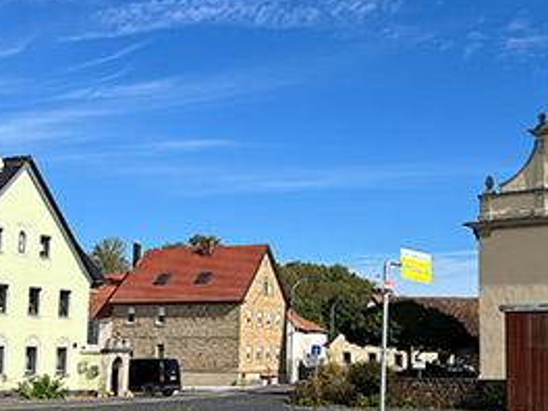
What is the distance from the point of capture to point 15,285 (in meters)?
44.9

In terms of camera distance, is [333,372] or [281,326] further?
[281,326]

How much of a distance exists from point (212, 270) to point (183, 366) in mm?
6435

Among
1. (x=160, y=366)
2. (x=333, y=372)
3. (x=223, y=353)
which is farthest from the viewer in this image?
(x=223, y=353)

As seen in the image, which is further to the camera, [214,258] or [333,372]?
[214,258]

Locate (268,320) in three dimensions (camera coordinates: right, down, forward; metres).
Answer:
(-0.36, 7.65, 67.64)

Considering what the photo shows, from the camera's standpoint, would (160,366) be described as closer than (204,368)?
Yes

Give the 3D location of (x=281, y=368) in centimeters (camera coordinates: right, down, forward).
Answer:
(48, 1114, 6966)

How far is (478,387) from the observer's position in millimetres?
34756

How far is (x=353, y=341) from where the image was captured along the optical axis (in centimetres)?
7225

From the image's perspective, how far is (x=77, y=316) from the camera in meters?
48.6

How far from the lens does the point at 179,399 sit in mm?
41739

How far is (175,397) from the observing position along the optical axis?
44.6 meters

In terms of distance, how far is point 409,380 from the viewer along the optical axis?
35313 mm

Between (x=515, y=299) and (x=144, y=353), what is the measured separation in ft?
103

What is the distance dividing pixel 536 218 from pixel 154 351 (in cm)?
3223

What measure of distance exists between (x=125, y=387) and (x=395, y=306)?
706 inches

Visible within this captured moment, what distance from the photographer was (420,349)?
59383 millimetres

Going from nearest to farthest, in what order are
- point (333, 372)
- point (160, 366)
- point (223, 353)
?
point (333, 372), point (160, 366), point (223, 353)

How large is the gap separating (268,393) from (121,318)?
21619 millimetres

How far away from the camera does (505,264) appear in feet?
136

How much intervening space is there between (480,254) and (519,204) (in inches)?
106

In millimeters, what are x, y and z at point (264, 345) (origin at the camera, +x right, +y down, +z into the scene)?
(-625, 9211, 66954)
